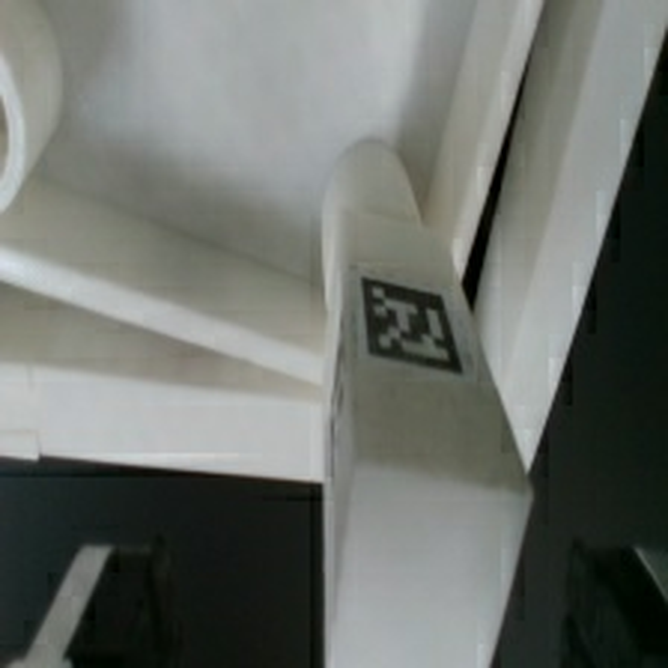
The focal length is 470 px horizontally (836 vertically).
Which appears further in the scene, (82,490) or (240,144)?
(82,490)

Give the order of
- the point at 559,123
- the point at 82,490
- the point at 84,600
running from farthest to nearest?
the point at 82,490, the point at 559,123, the point at 84,600

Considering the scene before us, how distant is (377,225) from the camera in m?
0.126

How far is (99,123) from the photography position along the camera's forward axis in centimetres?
14.4

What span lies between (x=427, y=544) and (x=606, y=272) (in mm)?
143

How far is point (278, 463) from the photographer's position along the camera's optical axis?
161 mm

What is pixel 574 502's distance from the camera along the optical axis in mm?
227

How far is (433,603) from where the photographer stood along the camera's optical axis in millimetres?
84

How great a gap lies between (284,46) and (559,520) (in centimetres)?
18.2

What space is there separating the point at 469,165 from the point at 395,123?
29 mm

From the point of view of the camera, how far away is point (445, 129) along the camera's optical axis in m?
0.157

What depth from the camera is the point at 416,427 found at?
82mm

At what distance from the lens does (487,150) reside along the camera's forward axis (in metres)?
0.132

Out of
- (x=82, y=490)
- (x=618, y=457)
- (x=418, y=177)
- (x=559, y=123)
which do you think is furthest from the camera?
(x=618, y=457)

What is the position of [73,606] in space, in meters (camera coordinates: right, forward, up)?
(-0.040, 0.071, -0.024)

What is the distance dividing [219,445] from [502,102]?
0.105 metres

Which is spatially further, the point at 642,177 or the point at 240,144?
the point at 642,177

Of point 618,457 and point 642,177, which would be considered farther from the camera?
point 618,457

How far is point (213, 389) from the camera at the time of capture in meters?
0.149

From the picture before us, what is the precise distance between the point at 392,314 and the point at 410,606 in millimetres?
34

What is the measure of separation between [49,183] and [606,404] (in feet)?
0.727

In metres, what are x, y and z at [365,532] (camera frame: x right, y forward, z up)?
(0.004, 0.079, -0.019)

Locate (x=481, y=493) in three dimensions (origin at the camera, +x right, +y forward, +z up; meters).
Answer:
(0.023, 0.077, -0.015)
